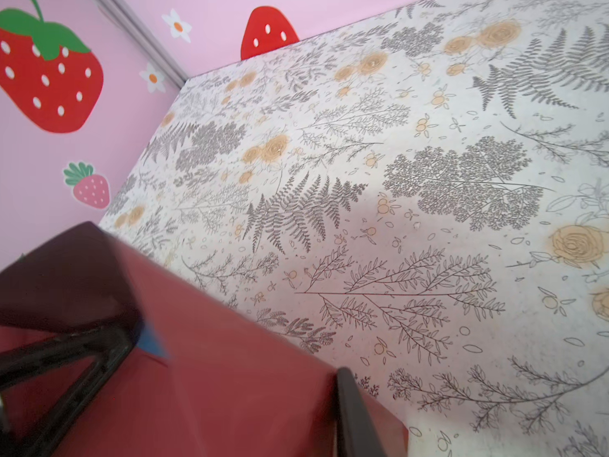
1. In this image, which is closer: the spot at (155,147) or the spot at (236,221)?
spot at (236,221)
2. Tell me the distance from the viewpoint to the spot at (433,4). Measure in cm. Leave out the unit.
37.0
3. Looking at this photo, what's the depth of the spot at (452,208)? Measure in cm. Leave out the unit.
23.1
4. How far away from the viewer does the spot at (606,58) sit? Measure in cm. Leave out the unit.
22.2
